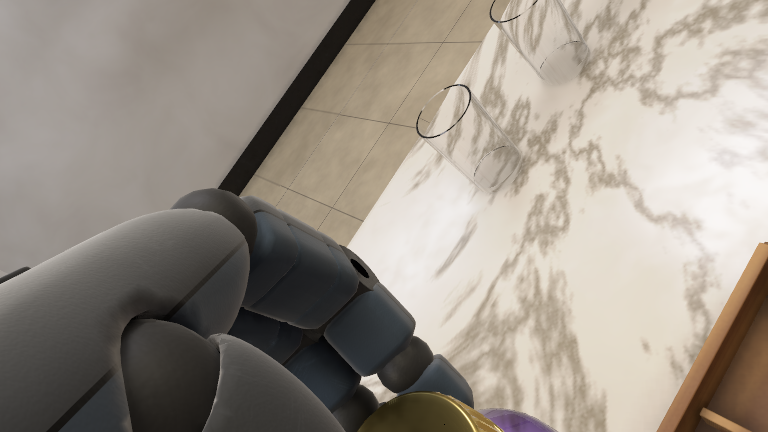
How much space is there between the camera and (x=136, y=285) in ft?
0.250

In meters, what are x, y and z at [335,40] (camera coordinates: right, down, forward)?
(-0.272, -0.985, 3.435)

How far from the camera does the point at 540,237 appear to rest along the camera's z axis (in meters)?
0.520

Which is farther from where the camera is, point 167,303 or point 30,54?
point 30,54

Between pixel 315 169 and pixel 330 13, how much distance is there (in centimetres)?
102.6

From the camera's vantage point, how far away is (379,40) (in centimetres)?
320.2

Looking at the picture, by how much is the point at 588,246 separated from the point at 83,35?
2.864 metres

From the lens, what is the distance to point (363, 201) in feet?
8.180

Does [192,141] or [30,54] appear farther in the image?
[192,141]

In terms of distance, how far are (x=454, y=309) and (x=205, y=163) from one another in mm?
2857

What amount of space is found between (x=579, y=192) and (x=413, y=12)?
2.787 m

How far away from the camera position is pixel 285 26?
3270 millimetres

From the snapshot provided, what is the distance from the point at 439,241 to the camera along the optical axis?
1.972ft

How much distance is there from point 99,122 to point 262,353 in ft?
10.259

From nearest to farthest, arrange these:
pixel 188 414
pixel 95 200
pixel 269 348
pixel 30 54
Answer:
pixel 188 414
pixel 269 348
pixel 30 54
pixel 95 200

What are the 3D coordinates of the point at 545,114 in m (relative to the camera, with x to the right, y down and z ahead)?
(0.158, -0.099, 0.598)

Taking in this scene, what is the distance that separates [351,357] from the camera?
0.477ft

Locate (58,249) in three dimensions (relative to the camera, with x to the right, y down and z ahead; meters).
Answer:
(-1.542, 0.159, 2.899)

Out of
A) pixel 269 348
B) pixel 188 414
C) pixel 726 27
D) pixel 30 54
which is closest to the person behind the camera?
pixel 188 414

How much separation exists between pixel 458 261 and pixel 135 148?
9.070 feet

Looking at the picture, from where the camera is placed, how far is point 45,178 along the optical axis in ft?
9.198

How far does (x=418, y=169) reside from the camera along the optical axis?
2.259 feet

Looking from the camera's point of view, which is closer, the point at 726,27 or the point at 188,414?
the point at 188,414
